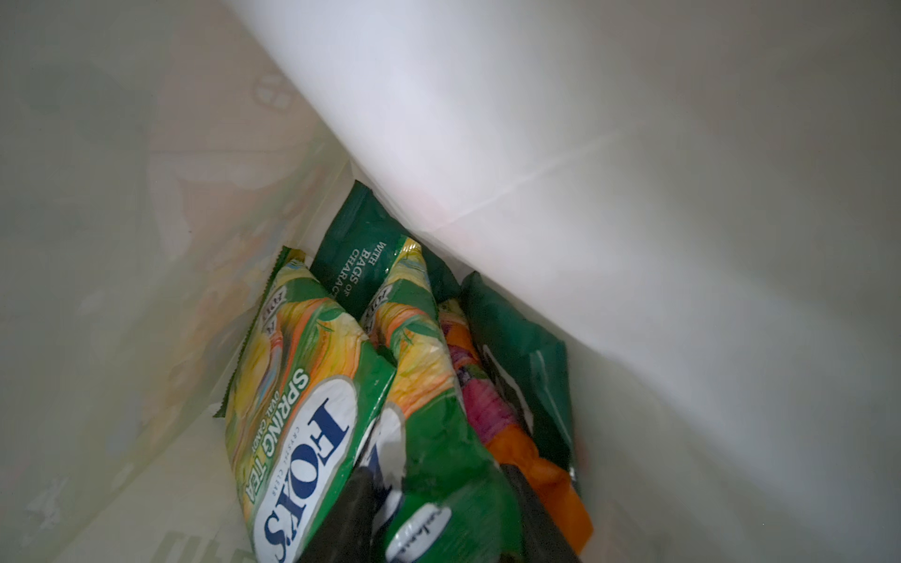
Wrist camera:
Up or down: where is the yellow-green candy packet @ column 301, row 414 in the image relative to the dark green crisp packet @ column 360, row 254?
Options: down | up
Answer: down
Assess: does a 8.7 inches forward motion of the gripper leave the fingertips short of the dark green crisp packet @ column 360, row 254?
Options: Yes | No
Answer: No
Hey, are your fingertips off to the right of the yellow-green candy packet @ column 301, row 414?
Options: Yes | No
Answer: Yes
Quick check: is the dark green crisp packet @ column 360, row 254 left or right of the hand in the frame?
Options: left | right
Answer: left
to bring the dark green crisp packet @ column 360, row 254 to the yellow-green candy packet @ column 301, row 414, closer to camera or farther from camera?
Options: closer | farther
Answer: closer
